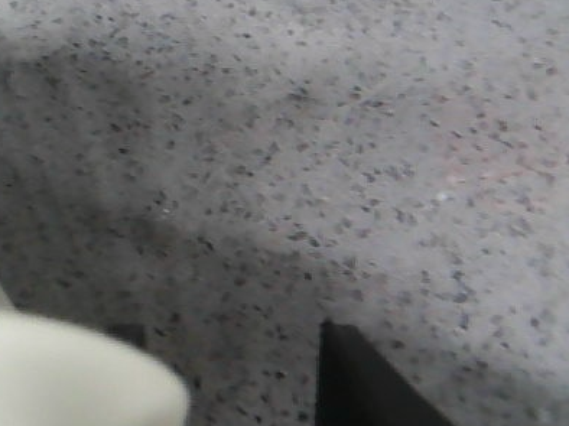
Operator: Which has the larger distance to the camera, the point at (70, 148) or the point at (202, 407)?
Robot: The point at (70, 148).
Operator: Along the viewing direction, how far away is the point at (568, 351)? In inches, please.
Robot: 6.3 inches.
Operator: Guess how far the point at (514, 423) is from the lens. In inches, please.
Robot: 6.0 inches.
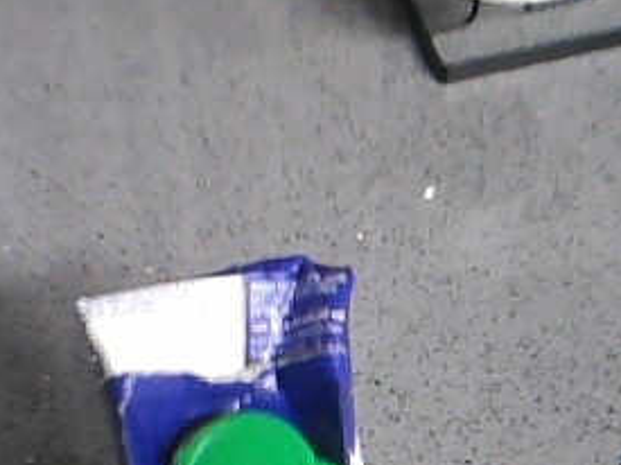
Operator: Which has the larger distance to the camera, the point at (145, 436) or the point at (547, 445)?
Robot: The point at (547, 445).
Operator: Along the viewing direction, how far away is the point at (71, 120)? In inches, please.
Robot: 20.9 inches.
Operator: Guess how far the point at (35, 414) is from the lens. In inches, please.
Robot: 17.8 inches.
